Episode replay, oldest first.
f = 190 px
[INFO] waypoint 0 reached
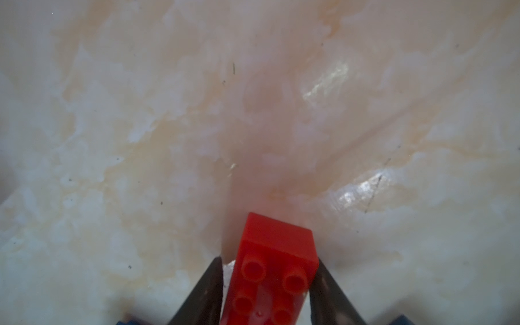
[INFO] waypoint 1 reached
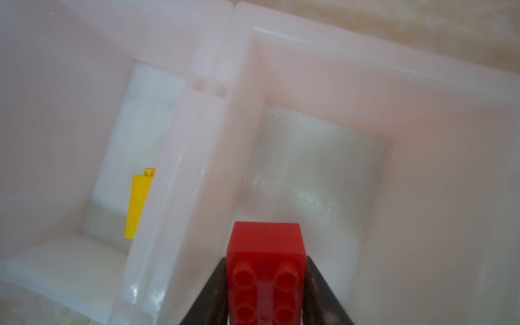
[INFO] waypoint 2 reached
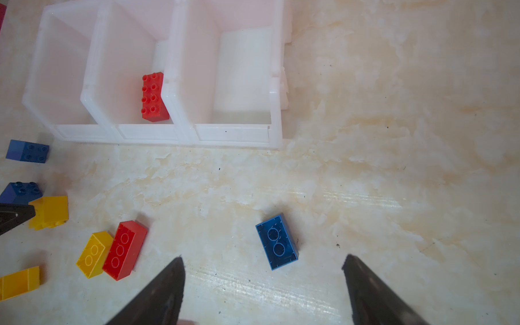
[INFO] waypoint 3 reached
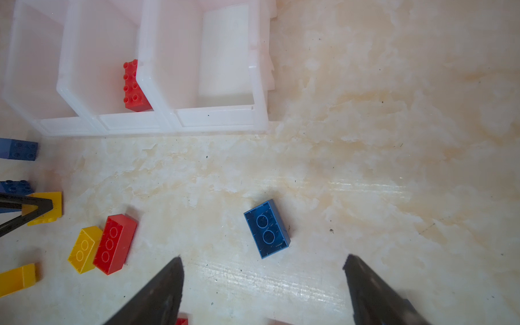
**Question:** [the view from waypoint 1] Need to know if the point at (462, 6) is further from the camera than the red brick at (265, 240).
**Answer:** yep

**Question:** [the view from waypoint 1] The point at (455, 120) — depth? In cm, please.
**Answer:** Close to 8.6 centimetres.

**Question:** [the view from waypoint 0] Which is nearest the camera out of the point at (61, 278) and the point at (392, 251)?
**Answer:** The point at (392, 251) is closest.

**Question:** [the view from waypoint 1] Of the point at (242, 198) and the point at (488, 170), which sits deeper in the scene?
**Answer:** That's the point at (242, 198).

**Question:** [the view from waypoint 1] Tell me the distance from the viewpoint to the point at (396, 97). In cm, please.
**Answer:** The camera is 8.5 centimetres from the point at (396, 97).

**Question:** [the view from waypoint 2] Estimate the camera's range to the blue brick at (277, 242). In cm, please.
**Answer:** 21.9 centimetres or so.

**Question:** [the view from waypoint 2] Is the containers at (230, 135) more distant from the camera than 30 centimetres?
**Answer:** nope

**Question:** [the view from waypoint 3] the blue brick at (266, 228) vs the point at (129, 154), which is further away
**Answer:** The point at (129, 154) is the farther one.

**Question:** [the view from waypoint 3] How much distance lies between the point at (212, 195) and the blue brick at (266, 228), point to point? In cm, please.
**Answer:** About 8.4 centimetres apart.

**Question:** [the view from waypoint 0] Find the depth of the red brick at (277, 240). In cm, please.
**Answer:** It's about 7.9 centimetres away.

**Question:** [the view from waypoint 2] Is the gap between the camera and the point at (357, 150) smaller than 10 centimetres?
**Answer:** nope

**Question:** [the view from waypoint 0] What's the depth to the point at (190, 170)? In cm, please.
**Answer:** 9.2 centimetres or so.

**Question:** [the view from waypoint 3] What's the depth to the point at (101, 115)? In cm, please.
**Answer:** The point at (101, 115) sits about 25.4 centimetres away.

